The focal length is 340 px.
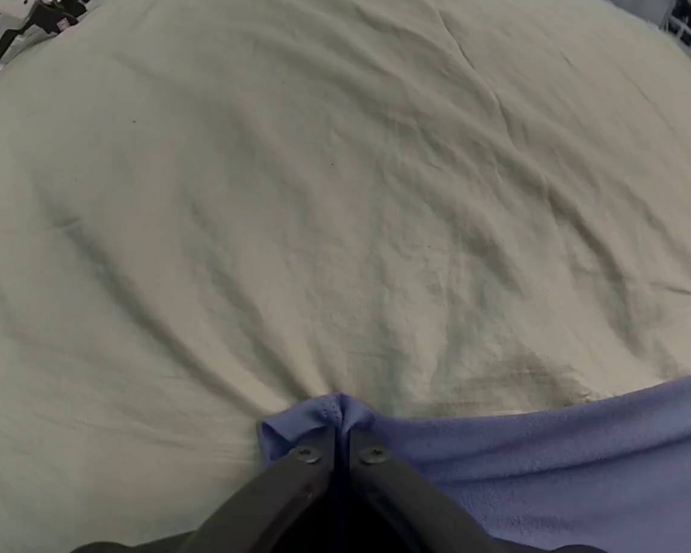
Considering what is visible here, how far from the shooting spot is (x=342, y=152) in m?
0.164

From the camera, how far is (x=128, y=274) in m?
0.130

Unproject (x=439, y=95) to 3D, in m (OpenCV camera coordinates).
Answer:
(0.059, -0.114, 0.191)

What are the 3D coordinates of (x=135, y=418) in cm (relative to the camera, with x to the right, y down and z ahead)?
(-7.8, 5.2, 10.4)

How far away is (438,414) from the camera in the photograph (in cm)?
11.0

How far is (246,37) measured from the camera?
231mm

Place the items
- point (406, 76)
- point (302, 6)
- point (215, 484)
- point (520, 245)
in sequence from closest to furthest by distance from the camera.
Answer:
point (215, 484)
point (520, 245)
point (406, 76)
point (302, 6)

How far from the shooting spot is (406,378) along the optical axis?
11.4 centimetres

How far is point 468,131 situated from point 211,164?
142 millimetres

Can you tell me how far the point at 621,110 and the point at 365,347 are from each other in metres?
0.315

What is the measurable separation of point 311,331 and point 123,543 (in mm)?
112

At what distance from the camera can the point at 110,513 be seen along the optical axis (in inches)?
3.40

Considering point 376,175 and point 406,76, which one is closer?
point 376,175

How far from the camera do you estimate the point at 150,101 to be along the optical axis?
19.1cm

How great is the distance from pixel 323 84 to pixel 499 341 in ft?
0.584

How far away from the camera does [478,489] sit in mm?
100

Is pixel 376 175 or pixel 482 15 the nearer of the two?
pixel 376 175

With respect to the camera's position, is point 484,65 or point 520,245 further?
point 484,65

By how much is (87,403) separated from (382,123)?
0.642 ft

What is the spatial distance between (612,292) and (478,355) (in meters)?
0.086

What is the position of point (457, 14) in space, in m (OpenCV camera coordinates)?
(0.115, -0.270, 0.272)

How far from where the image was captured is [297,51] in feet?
0.704

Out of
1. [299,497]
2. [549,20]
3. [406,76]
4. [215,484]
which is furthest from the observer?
[549,20]
